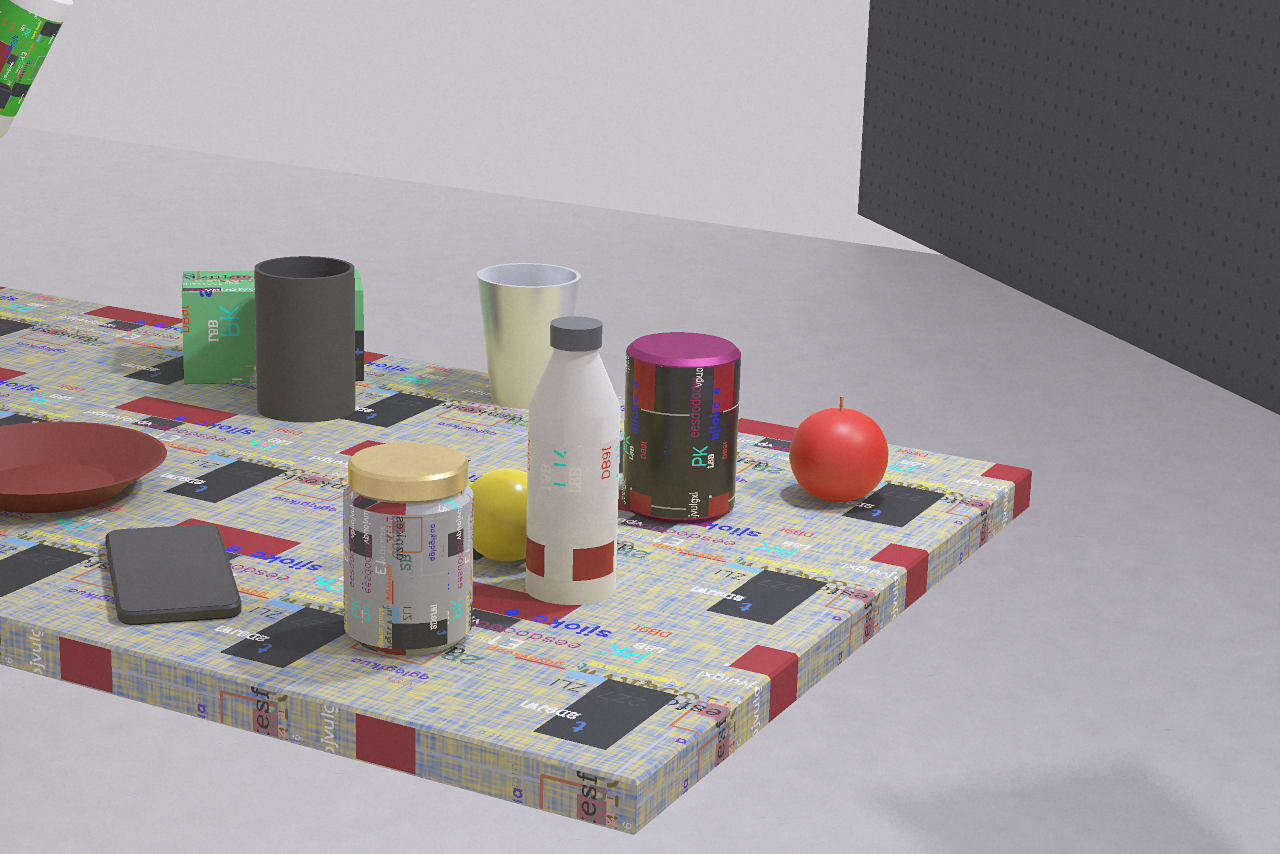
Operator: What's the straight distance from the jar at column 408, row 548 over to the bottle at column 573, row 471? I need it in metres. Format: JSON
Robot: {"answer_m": 0.12}
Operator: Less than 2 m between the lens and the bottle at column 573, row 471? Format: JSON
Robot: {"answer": true}
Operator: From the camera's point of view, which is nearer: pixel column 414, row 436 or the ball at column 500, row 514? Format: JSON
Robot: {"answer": "ball at column 500, row 514"}
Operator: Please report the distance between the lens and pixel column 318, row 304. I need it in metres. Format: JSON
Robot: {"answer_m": 1.69}
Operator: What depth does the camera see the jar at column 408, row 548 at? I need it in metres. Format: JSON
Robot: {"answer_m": 1.28}
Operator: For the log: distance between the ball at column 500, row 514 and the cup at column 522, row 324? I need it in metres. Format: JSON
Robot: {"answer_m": 0.34}
